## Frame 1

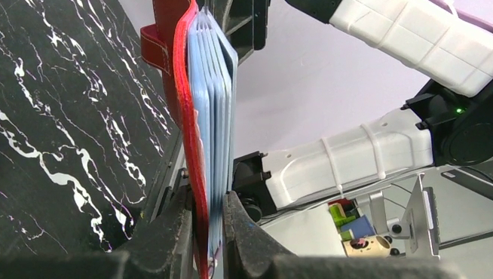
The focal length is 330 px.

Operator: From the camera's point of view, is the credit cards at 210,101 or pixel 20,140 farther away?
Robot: Pixel 20,140.
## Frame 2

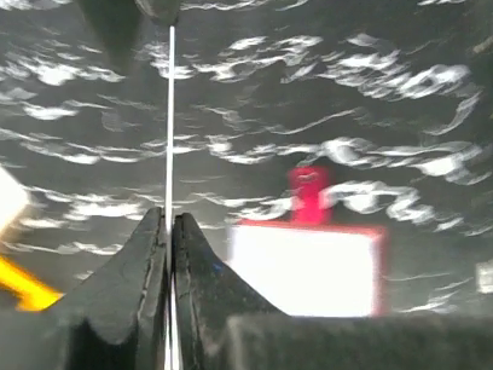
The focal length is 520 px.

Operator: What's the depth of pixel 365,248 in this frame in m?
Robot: 0.369 m.
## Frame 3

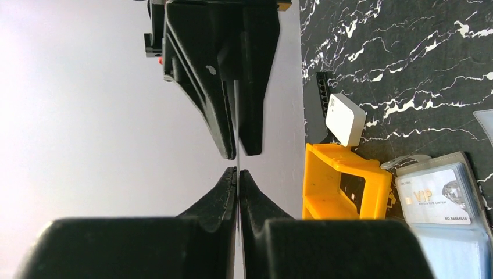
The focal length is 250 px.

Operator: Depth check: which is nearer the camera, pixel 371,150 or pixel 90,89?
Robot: Pixel 371,150.
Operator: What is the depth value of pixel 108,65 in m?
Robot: 0.698 m.
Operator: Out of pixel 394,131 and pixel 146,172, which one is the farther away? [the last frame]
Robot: Pixel 146,172.
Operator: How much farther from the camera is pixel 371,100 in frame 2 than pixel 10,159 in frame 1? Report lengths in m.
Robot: 0.208 m.
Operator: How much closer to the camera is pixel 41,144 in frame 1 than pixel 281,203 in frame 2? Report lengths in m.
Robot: 0.145 m.
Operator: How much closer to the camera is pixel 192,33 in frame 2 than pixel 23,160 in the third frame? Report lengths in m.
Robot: 0.162 m.
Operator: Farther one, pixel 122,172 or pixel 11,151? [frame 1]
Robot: Pixel 122,172.
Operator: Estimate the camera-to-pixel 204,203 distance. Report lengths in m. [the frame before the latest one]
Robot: 0.432 m.
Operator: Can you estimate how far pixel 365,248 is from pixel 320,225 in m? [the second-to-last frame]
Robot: 0.040 m.
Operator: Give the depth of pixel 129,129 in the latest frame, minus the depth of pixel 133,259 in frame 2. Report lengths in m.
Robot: 0.608 m.
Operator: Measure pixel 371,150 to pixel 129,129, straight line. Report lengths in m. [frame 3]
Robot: 0.611 m.
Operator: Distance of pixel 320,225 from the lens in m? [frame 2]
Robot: 0.397 m.
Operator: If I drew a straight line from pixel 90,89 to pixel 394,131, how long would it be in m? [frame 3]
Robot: 0.738 m.
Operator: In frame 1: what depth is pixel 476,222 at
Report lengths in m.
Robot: 2.876 m.
